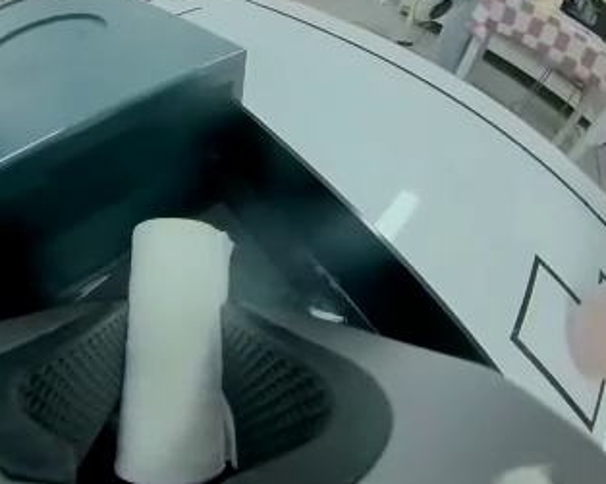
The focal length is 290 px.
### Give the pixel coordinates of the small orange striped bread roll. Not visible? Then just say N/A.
N/A

### Of the two, the roll at (176, 276) and the surface at (303, 26), which is closest to the camera? Not visible? Then just say N/A.
the roll at (176, 276)

